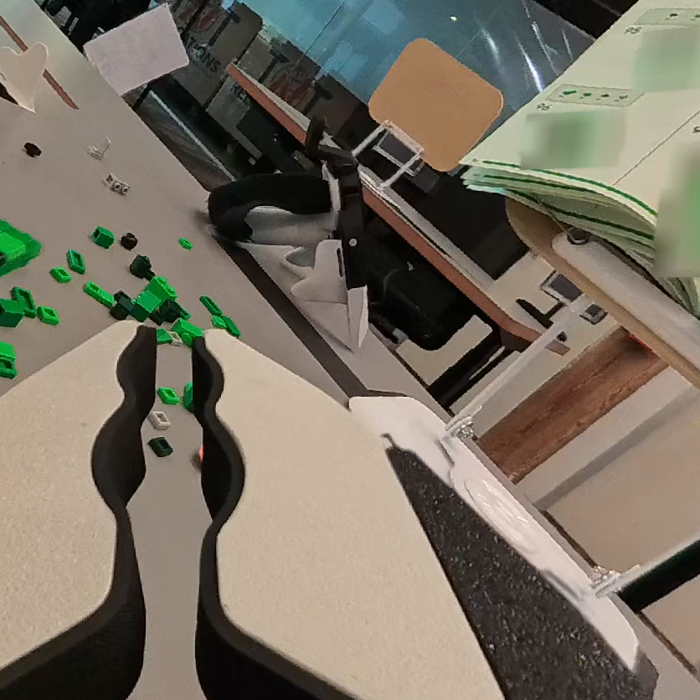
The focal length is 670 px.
Measured from the camera, the spot at (407, 543) is 8.3 centimeters away.
Measured from the camera, the spot at (649, 487) is 371.2 centimeters away.
Measured from the camera, the spot at (579, 560) is 58.2 centimeters away.
Measured from the camera, the spot at (400, 452) is 9.9 centimeters away.
Measured from the camera, the spot at (72, 568) is 6.9 centimeters away.
Measured from the camera, the spot at (300, 71) is 489.9 centimeters away.
